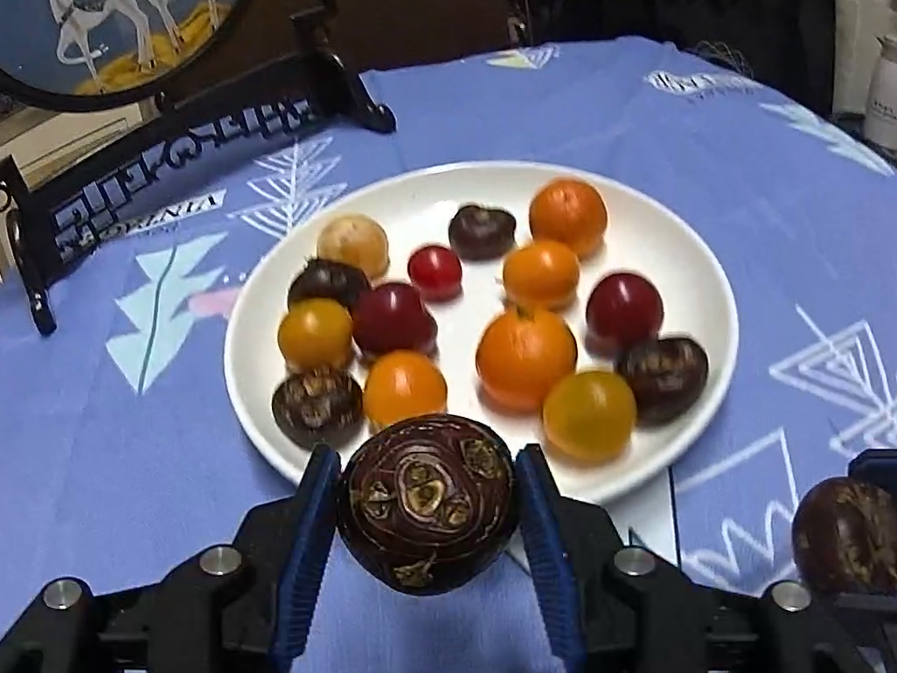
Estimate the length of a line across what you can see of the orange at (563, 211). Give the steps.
Physical size ≈ 4.5 cm
Opposite edges: (533, 199), (606, 229)
Apparent size = √((606 - 533)² + (229 - 199)²) = 79 px
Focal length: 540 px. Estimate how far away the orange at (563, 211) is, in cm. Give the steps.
Distance from the camera = focal length · physical size / apparent size = 540 · 4.5 / 79 = 30.8 cm
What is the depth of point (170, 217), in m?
0.459
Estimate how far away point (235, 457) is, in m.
0.248
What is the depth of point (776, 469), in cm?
19.3
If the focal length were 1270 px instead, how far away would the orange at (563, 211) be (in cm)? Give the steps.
Distance from the camera = focal length · physical size / apparent size = 1270 · 4.5 / 79 = 72.3 cm
